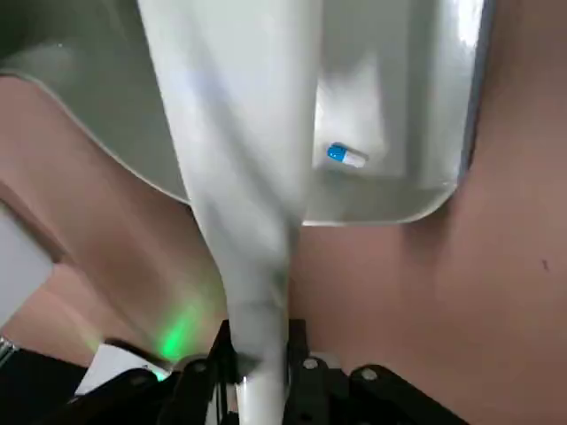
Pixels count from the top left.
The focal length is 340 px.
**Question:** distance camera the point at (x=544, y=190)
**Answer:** 6.9in

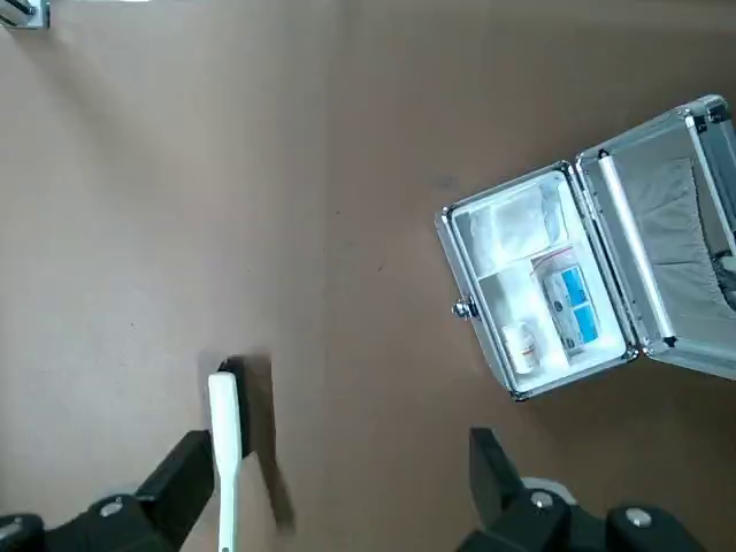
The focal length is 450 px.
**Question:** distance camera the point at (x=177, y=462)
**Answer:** 4.7in

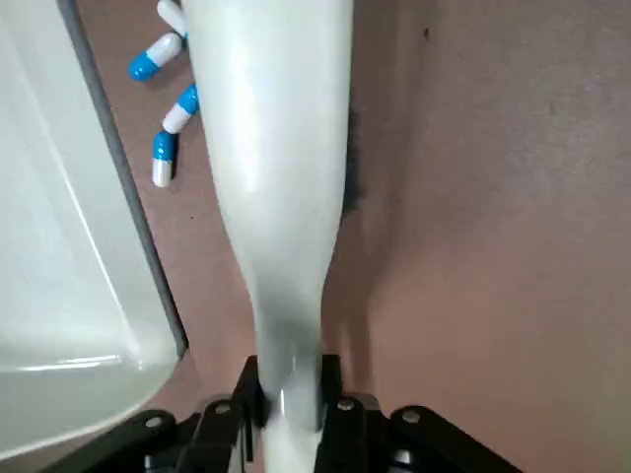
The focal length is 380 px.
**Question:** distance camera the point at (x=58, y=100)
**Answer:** 5.3in

